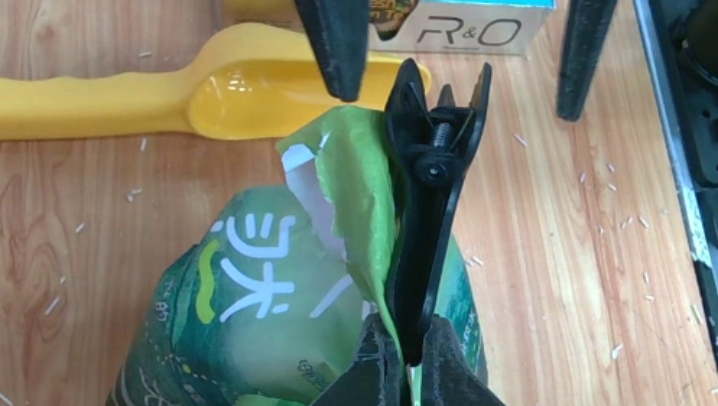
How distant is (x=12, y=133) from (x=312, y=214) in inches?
8.73

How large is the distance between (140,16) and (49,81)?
0.074 metres

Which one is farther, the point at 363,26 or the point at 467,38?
the point at 467,38

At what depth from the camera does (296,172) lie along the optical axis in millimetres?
151

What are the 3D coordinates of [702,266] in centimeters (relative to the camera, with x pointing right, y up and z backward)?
(21.6, -4.0, -37.1)

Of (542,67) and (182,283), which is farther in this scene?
(542,67)

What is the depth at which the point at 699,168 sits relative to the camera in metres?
0.389

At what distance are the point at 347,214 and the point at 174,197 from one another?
21.1 cm

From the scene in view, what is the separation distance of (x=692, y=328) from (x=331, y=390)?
0.333 meters

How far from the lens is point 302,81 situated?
1.031 ft

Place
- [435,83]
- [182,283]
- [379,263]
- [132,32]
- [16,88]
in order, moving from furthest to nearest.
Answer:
[435,83] → [132,32] → [16,88] → [182,283] → [379,263]

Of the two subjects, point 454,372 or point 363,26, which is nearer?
point 454,372

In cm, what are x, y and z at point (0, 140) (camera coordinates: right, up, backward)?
(-17.3, 2.9, -32.2)

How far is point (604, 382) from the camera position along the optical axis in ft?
1.088

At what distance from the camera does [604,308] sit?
34.9cm

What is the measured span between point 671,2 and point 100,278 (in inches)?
16.15

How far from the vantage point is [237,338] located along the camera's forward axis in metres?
0.164

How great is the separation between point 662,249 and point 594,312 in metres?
0.068

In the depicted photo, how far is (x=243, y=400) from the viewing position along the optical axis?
0.162m

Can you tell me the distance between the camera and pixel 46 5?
0.355 meters

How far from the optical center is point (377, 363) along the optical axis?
11.0 centimetres

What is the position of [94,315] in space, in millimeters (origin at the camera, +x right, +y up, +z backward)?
(-122, -53, -299)

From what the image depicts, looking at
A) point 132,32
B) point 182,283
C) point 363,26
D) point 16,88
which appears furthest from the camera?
point 132,32
